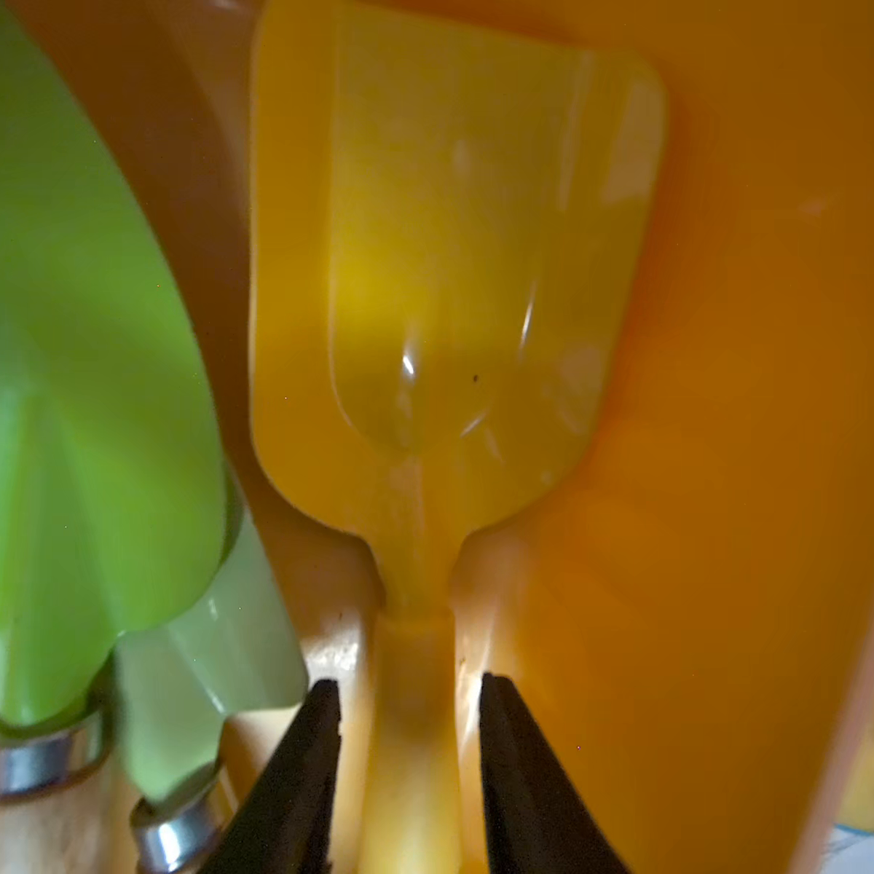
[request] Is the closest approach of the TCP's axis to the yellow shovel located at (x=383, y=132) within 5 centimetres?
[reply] nope
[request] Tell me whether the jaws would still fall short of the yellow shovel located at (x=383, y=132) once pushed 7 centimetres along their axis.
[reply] nope
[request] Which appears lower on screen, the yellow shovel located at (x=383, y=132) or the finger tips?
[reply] the finger tips
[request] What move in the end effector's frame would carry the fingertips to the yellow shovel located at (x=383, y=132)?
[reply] left by 0.6 centimetres; up by 9.2 centimetres; forward by 3.0 centimetres
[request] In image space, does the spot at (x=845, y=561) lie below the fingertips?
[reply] nope
